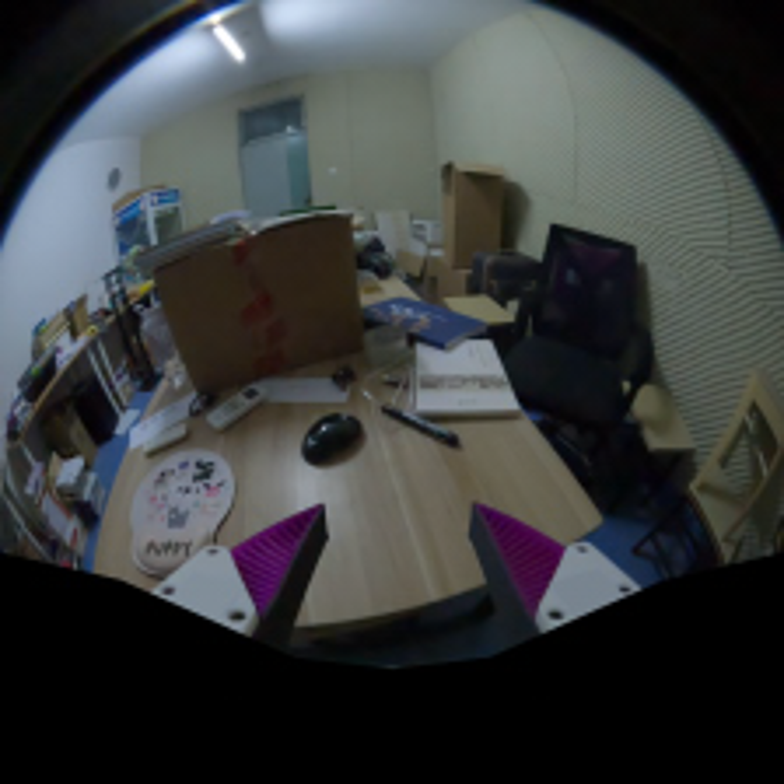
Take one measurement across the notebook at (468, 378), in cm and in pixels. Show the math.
Actual size ≈ 16.9 cm
Opposite edges: (418, 378), (505, 378)
Size in pixels = 505 - 418 = 87 px
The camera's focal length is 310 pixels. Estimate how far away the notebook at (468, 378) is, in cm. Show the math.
Depth = focal length · actual size / size in pixels = 310 · 16.9 / 87 = 60.2 cm
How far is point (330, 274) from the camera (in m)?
0.581
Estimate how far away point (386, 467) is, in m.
0.430
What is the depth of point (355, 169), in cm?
300.6
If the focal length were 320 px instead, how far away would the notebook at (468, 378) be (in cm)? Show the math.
Depth = focal length · actual size / size in pixels = 320 · 16.9 / 87 = 62.2 cm
